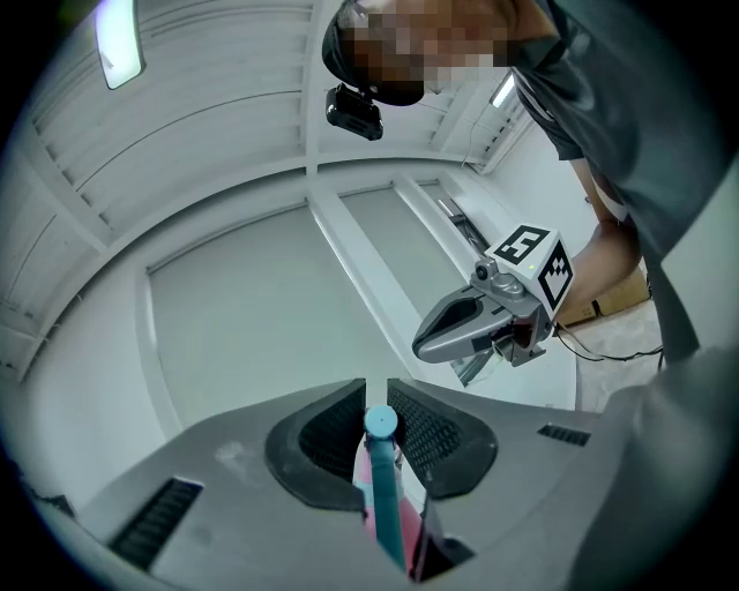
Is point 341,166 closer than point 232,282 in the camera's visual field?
No

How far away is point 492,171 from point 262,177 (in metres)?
3.330

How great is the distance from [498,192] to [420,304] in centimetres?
241.8

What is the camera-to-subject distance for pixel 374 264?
1.074 meters

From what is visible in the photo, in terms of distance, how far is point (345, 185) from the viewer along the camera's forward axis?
139.5 centimetres

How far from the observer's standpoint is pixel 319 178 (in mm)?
1240

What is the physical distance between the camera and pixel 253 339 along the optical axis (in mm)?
888

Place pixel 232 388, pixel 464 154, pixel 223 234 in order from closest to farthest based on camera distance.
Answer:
pixel 232 388 → pixel 223 234 → pixel 464 154

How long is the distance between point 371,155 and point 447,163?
4.330 ft

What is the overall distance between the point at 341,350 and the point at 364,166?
1.581 m

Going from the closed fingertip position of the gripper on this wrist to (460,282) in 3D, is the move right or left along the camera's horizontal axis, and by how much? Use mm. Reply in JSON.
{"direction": "right", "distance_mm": 759}

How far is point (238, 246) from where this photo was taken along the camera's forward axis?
1.042 metres

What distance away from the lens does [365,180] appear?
4.784 feet

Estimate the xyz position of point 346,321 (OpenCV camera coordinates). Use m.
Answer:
(-0.149, 0.173, 1.064)

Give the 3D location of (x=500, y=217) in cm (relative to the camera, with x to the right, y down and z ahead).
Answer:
(157.3, -92.7, 173.1)

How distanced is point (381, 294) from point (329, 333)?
38.6 centimetres

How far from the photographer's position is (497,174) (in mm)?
2158

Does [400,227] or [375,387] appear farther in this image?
[400,227]

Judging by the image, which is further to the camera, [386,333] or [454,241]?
[454,241]

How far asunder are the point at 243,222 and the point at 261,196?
0.238 meters

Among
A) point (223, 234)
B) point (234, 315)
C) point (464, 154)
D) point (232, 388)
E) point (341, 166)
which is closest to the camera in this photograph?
point (232, 388)

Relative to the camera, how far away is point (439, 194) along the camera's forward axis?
6.156 feet

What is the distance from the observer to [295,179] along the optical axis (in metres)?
1.153

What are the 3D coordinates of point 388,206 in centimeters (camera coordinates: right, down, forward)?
(16.3, -81.6, 151.3)

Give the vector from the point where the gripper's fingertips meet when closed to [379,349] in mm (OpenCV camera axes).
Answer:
(44, 292, 941)

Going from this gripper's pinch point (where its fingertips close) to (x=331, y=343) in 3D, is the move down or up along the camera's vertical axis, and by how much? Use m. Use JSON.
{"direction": "down", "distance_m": 0.242}

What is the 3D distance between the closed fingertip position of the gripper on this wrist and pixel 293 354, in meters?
0.975
